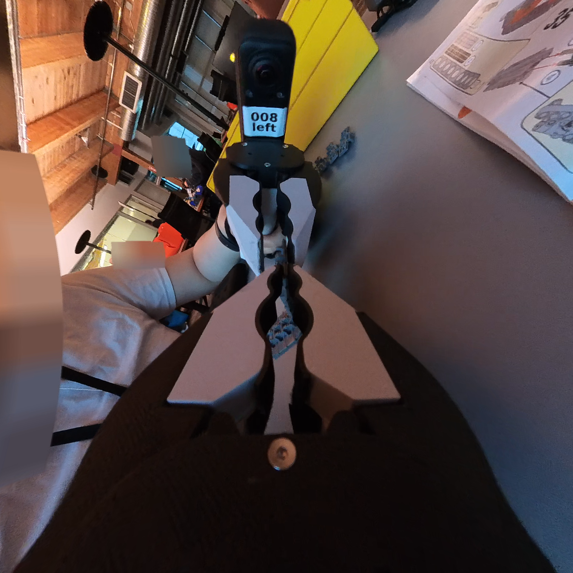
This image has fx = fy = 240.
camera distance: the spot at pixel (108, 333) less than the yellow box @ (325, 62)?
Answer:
No
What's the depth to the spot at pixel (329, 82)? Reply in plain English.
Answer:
The spot at pixel (329, 82) sits about 0.30 m away.
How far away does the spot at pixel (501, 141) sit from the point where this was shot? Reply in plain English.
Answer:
It's about 0.10 m away.
